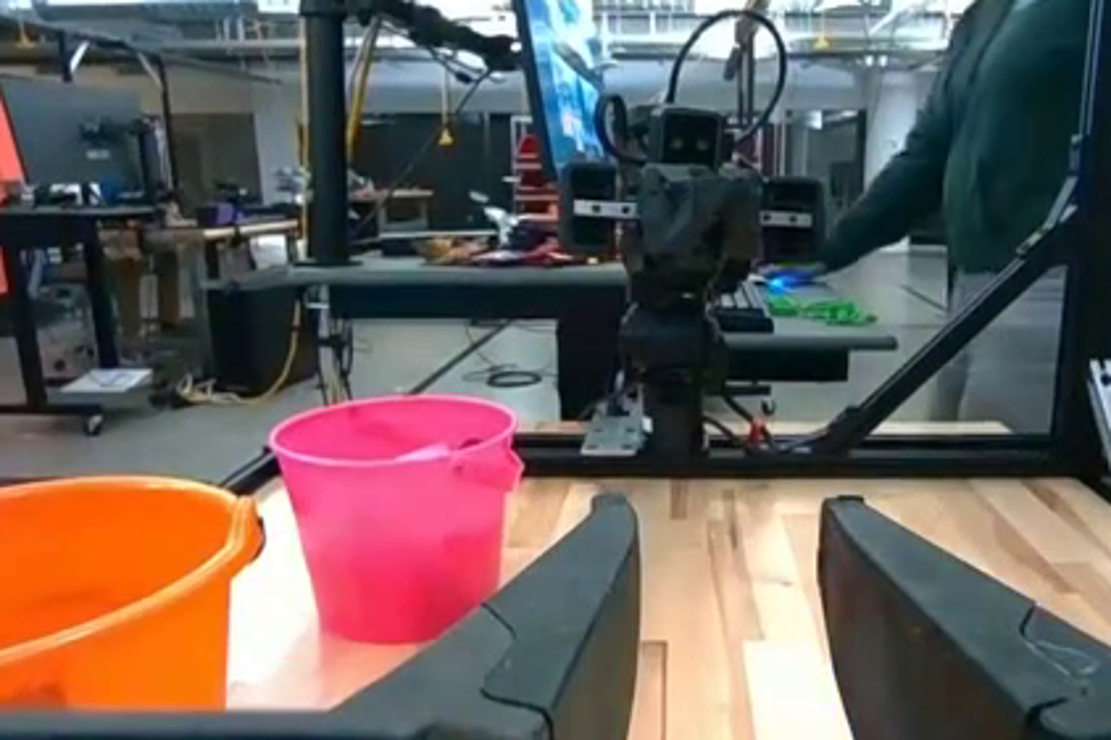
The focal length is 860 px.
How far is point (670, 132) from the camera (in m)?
0.599
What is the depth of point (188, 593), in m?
0.270
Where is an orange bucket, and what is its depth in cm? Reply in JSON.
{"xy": [25, 596], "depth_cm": 35.7}
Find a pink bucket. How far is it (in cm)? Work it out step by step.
Pixel: (398, 464)
Endpoints: (302, 535), (507, 502)
Size in the image = sqrt((507 - 302)^2 + (535 - 502)^2) = 208 px
Physical size ≈ 11.6 cm
Depth = focal length * physical size / size in the image = 860 * 11.6 / 208 = 48.0 cm
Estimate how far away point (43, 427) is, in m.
3.806
